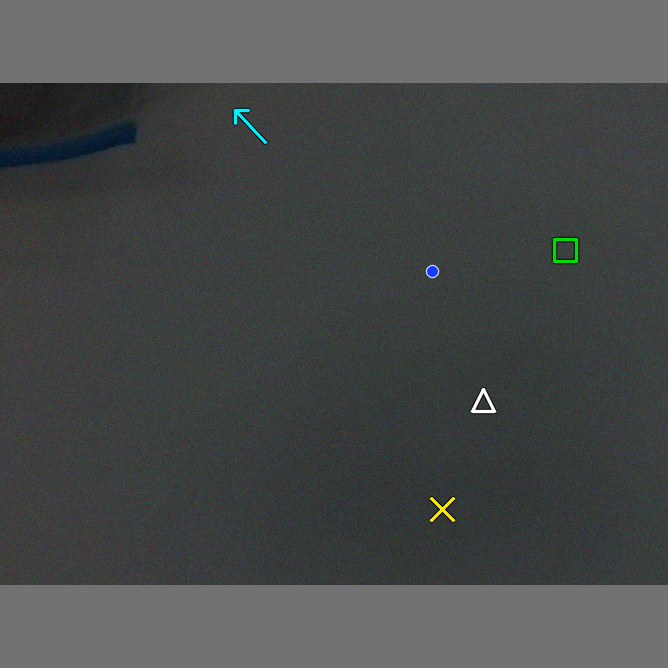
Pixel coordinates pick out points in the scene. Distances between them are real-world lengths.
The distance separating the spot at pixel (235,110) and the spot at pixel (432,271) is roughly 5.7 inches.
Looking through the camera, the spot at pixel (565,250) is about 20.1 inches away.
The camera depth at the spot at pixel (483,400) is 18.0 inches.
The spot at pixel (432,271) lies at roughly 20.0 inches from the camera.
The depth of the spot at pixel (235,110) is 23.1 inches.
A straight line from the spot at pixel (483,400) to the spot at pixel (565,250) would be 3.6 inches long.
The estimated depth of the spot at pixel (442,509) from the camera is 16.7 inches.
